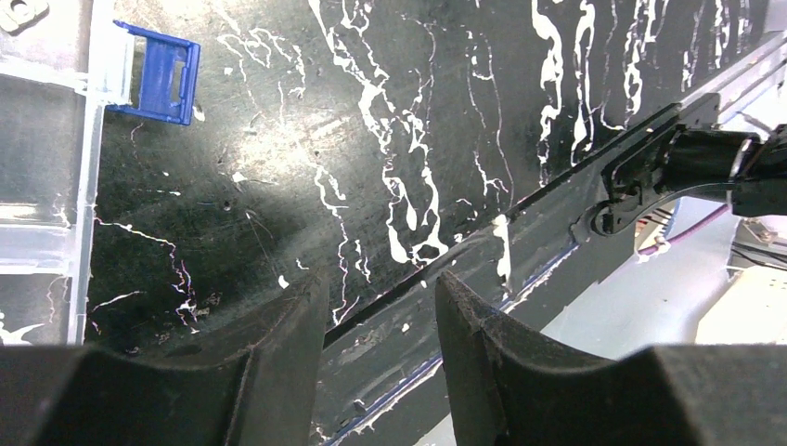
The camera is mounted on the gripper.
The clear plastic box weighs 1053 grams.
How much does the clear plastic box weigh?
The clear plastic box weighs 1053 grams.

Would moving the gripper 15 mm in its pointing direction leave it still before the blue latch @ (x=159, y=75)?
yes

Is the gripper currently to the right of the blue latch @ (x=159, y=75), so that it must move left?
yes

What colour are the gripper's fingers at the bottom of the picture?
The gripper's fingers are black.

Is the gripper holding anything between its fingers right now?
No, there is nothing held between its fingers.

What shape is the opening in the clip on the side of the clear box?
Roughly rectangular

